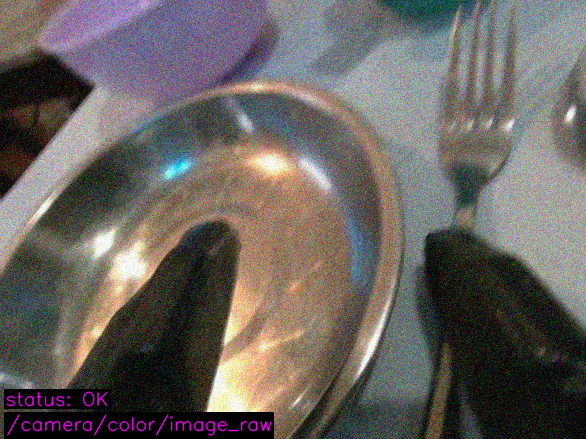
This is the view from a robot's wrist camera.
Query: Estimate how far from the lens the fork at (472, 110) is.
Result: About 13.3 centimetres
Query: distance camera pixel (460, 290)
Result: About 7.7 centimetres
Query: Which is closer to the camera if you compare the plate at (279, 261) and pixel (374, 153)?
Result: Pixel (374, 153)
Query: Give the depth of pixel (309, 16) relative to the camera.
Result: About 22.7 centimetres
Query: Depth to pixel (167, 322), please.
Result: About 6.2 centimetres
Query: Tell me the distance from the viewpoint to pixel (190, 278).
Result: About 7.1 centimetres
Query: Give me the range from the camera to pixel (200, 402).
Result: About 7.2 centimetres
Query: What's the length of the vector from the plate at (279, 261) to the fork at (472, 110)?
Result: About 8.8 centimetres
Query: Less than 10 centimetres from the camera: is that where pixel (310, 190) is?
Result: No
